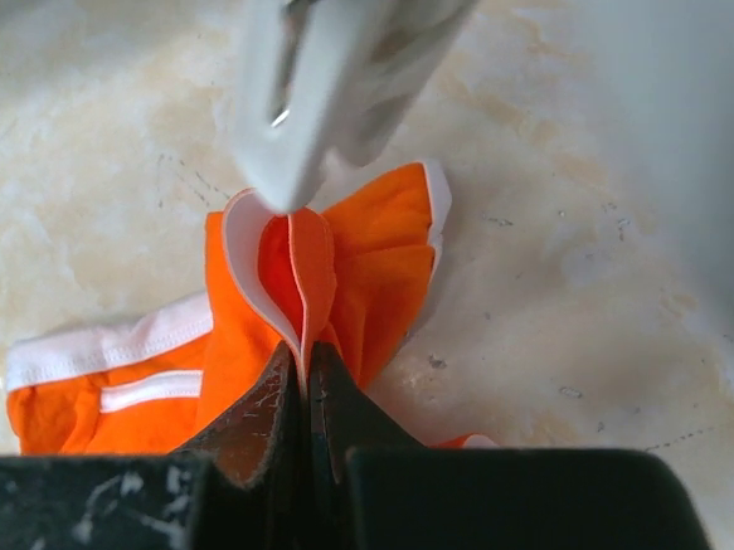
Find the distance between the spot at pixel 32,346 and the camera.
18.9 centimeters

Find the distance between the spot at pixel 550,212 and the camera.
19.3 centimeters

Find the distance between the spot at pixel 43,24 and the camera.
25.4 centimeters

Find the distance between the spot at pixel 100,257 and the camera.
21.8 centimeters

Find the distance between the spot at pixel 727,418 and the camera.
16.9 centimeters

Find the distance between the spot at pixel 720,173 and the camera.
18.6 centimeters

